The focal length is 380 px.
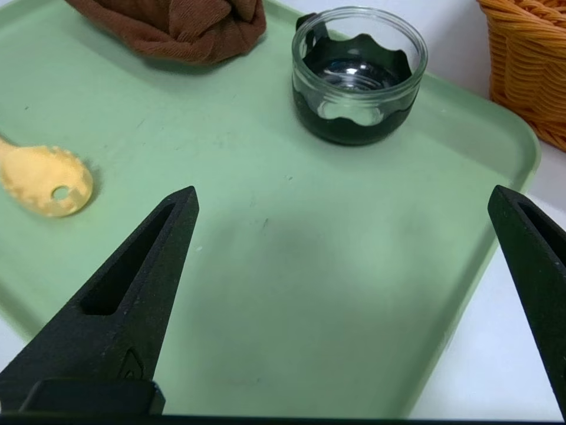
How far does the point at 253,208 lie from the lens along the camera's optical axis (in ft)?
0.723

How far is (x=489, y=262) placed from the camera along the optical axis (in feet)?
0.655

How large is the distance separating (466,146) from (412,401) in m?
0.160

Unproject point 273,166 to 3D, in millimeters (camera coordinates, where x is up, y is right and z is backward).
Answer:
(28, -6, -236)

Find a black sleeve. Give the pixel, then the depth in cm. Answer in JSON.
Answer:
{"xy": [359, 77], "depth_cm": 25.3}

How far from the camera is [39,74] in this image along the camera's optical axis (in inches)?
11.17

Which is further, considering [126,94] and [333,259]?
[126,94]

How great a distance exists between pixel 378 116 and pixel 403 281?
93mm

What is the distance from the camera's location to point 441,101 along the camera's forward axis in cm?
25.8

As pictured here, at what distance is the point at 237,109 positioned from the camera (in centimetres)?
26.2

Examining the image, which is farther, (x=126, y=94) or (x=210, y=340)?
(x=126, y=94)

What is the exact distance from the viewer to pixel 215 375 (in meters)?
0.175

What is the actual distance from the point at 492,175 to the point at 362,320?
0.125 m

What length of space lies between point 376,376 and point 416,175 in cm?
12.0

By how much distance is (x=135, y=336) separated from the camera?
0.255 feet

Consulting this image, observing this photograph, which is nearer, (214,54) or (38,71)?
(214,54)

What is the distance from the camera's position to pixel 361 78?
0.829ft

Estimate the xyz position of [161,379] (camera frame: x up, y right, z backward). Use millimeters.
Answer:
(-75, -55, -175)
